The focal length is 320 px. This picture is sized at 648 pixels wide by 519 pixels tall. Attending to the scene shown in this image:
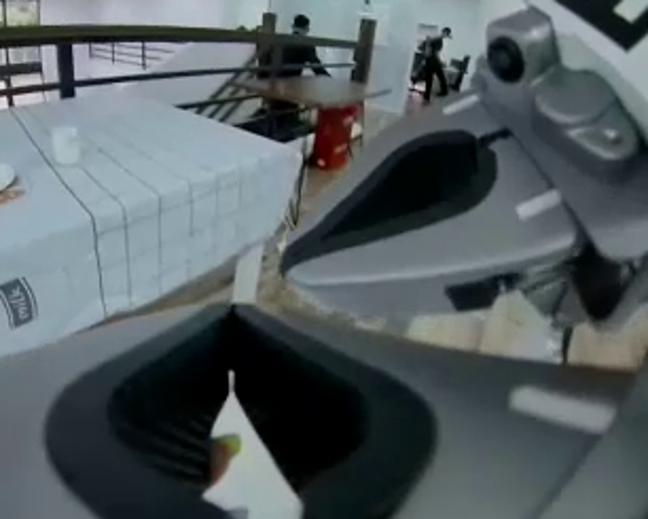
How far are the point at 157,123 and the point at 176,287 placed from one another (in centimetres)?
44.6

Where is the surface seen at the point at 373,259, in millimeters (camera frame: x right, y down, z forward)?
(17, 0, 117)

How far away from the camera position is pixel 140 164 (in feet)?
1.694

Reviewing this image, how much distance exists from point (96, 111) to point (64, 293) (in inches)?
25.31

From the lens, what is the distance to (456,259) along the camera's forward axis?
10.2 centimetres

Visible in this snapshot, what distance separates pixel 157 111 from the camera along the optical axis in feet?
2.575

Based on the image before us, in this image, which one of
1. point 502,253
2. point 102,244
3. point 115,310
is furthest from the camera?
point 115,310

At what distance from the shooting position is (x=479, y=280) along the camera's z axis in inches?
4.04

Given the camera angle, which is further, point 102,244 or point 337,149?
point 337,149

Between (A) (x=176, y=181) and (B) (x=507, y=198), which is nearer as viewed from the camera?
(B) (x=507, y=198)

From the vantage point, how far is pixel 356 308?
0.427 ft

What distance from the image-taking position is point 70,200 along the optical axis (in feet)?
1.242

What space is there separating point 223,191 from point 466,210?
0.541 m

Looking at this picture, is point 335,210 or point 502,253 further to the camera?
point 335,210

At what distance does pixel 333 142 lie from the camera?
237.8 centimetres

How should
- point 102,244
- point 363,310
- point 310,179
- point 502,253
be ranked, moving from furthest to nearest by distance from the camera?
point 310,179 → point 102,244 → point 363,310 → point 502,253

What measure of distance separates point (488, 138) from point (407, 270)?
63mm

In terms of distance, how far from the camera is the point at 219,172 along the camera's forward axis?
55.5 centimetres

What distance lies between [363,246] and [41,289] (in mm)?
456

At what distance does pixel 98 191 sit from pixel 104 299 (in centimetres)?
18.3

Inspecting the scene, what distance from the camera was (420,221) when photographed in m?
0.116

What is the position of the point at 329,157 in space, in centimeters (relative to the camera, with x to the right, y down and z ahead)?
(6.4, -77.1, 244.1)

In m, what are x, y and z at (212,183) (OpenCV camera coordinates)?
(-0.198, -0.132, 0.544)
